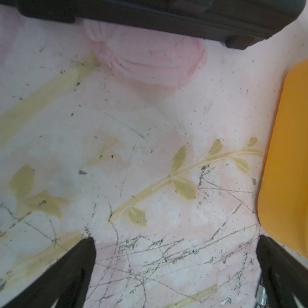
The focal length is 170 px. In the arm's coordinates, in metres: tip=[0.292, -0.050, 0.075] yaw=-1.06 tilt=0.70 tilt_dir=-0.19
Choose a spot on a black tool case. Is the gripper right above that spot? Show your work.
Black tool case: pixel (173, 16)
Spot straight below the gripper: (143, 216)
Error right in the image ≈ 0.008 m
Error up in the image ≈ 0.140 m
Image right, in the arm's axes = (cos(yaw), sin(yaw)) = (cos(-1.06), sin(-1.06)) = (0.489, -0.872)
Image up, in the arm's axes = (-sin(yaw), cos(yaw)) = (0.872, 0.489)
Move = error right × image right + error up × image up = 0.008 × (0.489, -0.872) + 0.140 × (0.872, 0.489) = (0.126, 0.061) m
Target = tip + move = (0.292, -0.050) + (0.126, 0.061) = (0.418, 0.011) m
Length of the move = √(0.126² + 0.061²) = 0.140 m
Lined up (within 0.02 m)? 0.140 ≥ 0.02, so no
